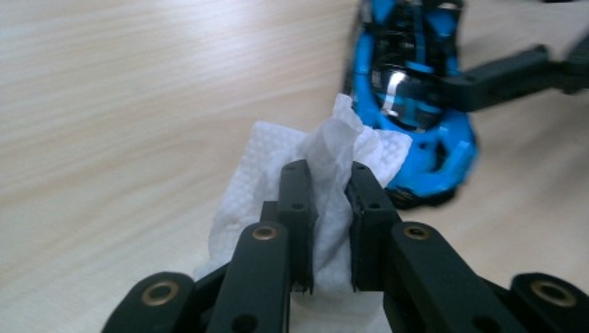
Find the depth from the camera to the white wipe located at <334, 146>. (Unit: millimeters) 90 mm
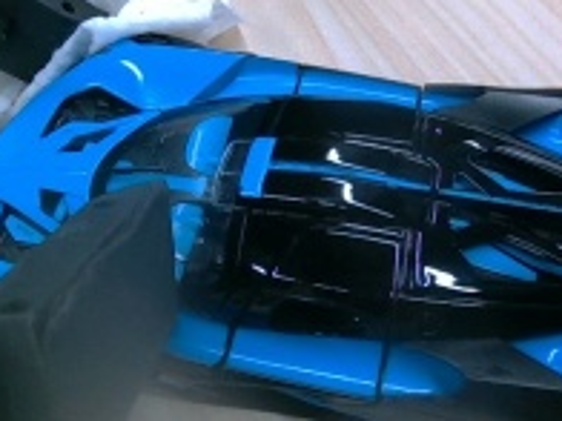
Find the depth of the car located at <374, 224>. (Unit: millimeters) 96 mm
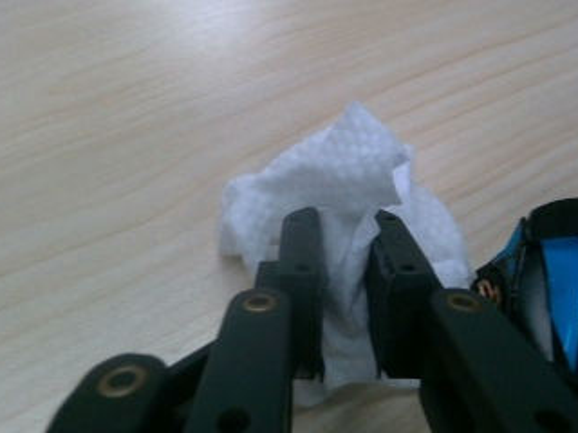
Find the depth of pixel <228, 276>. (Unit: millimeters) 118 mm
